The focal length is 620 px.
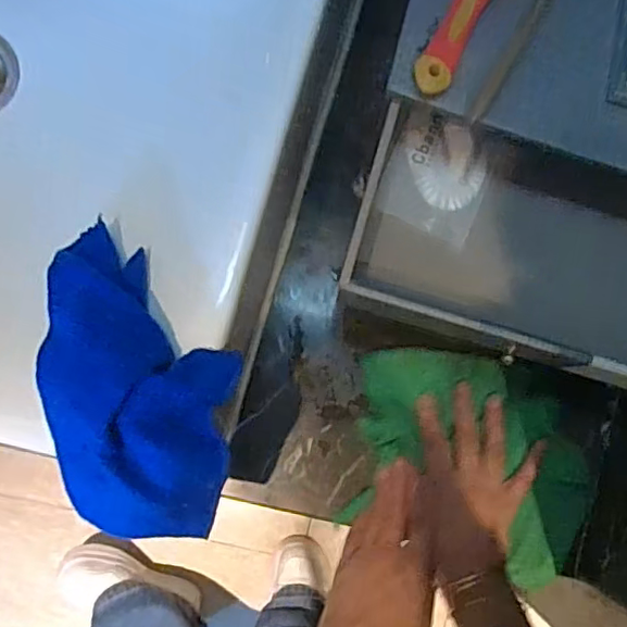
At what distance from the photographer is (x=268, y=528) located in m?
1.138

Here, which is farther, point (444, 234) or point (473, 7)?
point (444, 234)

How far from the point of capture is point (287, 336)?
49.1 centimetres

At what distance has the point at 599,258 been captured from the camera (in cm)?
42.1

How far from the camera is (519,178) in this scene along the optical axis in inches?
16.68

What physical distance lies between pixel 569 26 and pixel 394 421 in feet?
0.937

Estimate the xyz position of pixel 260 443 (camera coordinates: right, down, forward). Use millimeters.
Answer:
(-38, 101, 475)

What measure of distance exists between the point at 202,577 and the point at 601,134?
102.2 cm

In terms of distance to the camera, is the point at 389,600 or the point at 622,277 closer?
the point at 389,600

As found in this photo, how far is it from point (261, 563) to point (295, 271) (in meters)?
0.801

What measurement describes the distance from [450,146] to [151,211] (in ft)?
0.647

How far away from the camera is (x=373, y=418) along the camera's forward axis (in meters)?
0.474

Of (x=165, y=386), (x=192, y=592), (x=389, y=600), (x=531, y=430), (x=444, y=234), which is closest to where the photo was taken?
(x=165, y=386)

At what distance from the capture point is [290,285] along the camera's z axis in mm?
495

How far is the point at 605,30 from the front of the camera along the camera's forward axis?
0.373 meters

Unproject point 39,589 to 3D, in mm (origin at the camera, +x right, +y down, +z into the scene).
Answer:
(-475, 491, 1121)

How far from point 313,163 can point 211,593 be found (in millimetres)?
890

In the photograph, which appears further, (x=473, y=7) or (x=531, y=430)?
(x=531, y=430)

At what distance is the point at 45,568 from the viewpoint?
1.128 meters

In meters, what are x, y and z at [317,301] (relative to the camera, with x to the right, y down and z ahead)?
(0.006, -0.007, 0.492)

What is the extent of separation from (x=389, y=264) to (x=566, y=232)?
0.420 ft

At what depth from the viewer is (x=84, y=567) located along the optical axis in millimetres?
1002

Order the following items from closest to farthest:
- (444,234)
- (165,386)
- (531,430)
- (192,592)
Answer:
(165,386)
(444,234)
(531,430)
(192,592)
